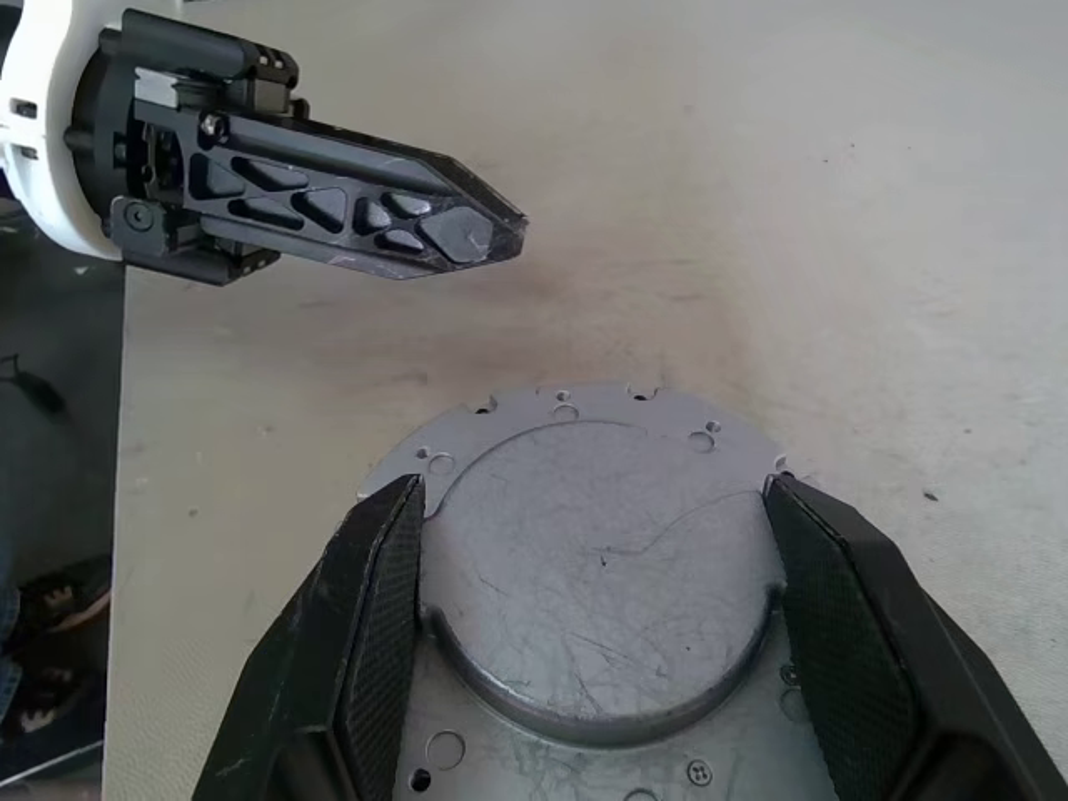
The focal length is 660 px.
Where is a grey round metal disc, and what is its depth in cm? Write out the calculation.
Pixel: (603, 559)
Edges: (423, 564), (778, 564)
Size in pixels = 778 − 423 = 355 px
Real size ≈ 5.2 cm
Distance from the camera = focal length × real size / size in pixels = 660 × 5.2 / 355 = 9.7 cm
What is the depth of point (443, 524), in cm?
10.2
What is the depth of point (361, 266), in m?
0.164
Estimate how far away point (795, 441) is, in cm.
15.3
